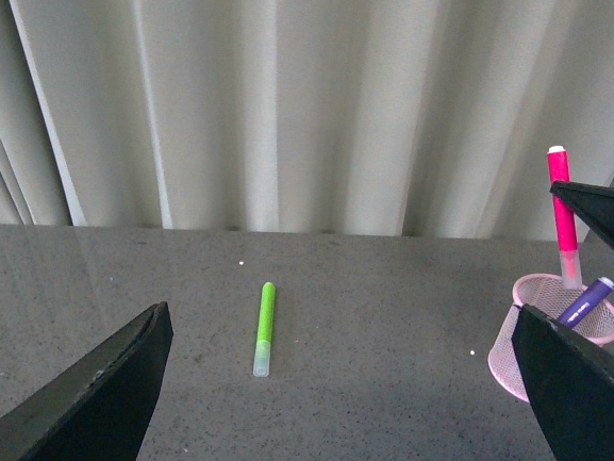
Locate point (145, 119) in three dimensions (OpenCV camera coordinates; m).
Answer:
(-0.218, -0.149, 0.568)

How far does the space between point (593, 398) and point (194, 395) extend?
0.381 metres

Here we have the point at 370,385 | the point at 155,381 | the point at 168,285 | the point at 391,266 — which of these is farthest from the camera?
the point at 391,266

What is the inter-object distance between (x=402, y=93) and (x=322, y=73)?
0.105m

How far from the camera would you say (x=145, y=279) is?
54.5 centimetres

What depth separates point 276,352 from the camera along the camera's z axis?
17.70 inches

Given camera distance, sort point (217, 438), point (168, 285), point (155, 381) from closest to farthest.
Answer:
point (155, 381)
point (217, 438)
point (168, 285)

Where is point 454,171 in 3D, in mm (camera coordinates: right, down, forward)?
(218, -86, 628)

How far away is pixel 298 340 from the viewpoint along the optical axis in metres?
0.466

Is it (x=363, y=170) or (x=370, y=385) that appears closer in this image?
(x=370, y=385)

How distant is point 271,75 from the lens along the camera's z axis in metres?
0.520

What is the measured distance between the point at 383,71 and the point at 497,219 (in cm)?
31.1

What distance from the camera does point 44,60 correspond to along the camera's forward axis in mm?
497

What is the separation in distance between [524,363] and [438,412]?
0.341 metres

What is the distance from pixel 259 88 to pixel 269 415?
1.261 ft

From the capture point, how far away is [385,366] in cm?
44.2

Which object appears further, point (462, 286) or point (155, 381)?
point (462, 286)

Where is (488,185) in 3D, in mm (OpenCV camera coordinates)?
(262, -64, 613)

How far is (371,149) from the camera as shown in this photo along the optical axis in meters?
0.594

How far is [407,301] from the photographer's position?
0.534 metres

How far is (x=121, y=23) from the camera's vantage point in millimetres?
514

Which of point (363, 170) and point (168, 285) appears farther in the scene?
point (363, 170)

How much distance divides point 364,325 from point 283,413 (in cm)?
14.8
